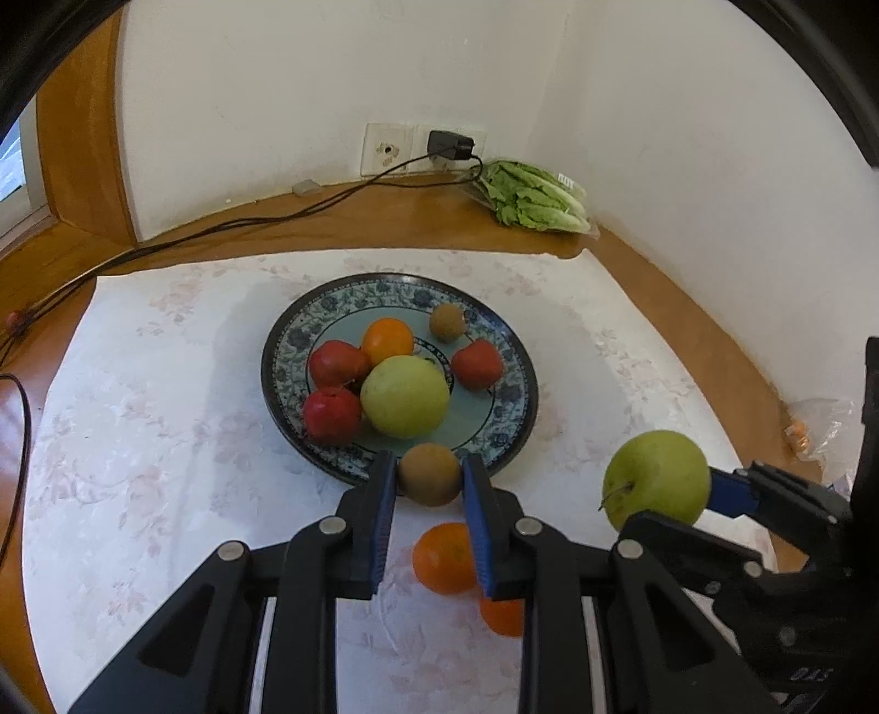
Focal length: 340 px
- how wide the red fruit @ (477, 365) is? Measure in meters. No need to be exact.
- I'd put it at 0.03 meters.
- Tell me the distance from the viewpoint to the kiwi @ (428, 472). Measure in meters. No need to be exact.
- Around 0.11 meters.
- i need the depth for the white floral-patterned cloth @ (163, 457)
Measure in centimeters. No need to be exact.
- Close to 15 centimeters.
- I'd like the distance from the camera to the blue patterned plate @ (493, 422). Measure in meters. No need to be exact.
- About 0.21 meters from the camera.
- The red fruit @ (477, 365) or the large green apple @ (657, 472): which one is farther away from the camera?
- The red fruit is further.
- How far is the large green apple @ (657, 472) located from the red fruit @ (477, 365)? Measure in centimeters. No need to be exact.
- About 13 centimeters.
